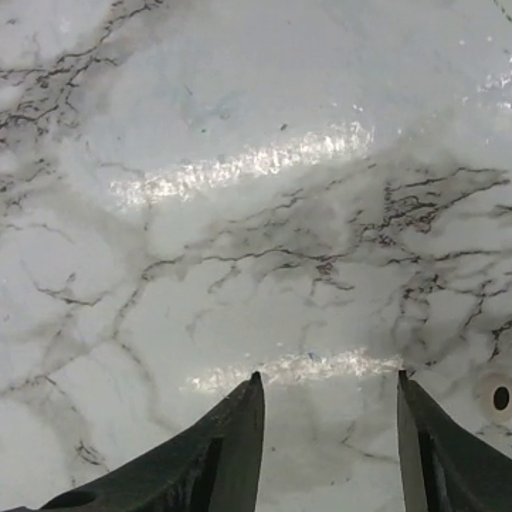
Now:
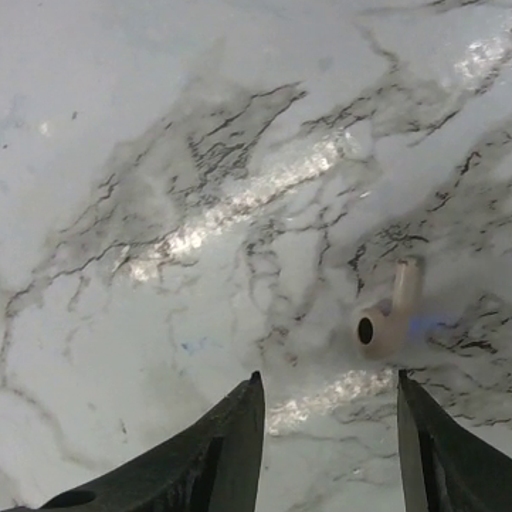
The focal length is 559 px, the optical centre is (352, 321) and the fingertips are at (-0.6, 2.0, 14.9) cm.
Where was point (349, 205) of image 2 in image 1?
[511, 284]
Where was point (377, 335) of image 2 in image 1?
[510, 404]
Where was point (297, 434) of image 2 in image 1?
[387, 458]
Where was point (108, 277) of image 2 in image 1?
[260, 275]
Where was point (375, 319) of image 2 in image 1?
[511, 390]
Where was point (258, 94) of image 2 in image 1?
[466, 168]
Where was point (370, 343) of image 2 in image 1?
[503, 411]
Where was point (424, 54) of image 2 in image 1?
out of view
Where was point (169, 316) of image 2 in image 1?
[306, 326]
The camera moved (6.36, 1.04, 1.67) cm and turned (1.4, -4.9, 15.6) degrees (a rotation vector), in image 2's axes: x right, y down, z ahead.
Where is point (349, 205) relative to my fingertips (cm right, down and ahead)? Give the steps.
In image 1: (511, 284)
Lens distortion: small
With the camera's turn undone = (511, 284) rotated by (-1.4, 4.9, -15.6) degrees = (549, 248)
Parallax in x = 549 - 349 = 200 px
Pixels from centre = 549 - 352 = 197 px
Depth = (focal length × move right - pixels from centre × move ahead) / parallax = (559 × 6.36 - 197 × 1.67) / 200 = (3555.24 - 328.99) / 200 = 3226.25 / 200 = 16.1 cm
Right of the camera = (x - centre x) × depth / focal length = (349 - 352) × 16.1 / 559 = -0.1 cm
Down from the camera = (y - centre y) × depth / focal length = (205 - 321) × 16.1 / 559 = -3.3 cm
Offset = (right, down, depth) - fingertips = (-0.1, -3.3, 16.1) - (-0.6, 2.0, 14.9) = (0.5, -5.3, 1.2) cm
Is that point where the fingertips would close? no
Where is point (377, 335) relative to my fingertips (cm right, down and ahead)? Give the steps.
In image 1: (510, 404)
Lens distortion: small
With the camera's turn undone = (510, 404) rotated by (-1.4, 4.9, -15.6) degrees = (582, 367)
Parallax in x = 582 - 377 = 205 px
Pixels from centre = 582 - 352 = 230 px
Depth = (focal length × move right - pixels from centre × move ahead) / parallax = (559 × 6.36 - 230 × 1.67) / 205 = (3555.24 - 384.1) / 205 = 3171.14 / 205 = 15.5 cm
Right of the camera = (x - centre x) × depth / focal length = (377 - 352) × 15.5 / 559 = 0.7 cm
Down from the camera = (y - centre y) × depth / focal length = (335 - 321) × 15.5 / 559 = 0.4 cm
Offset = (right, down, depth) - fingertips = (0.7, 0.4, 15.5) - (-0.6, 2.0, 14.9) = (1.3, -1.6, 0.6) cm
Is that point where the fingertips would close? no
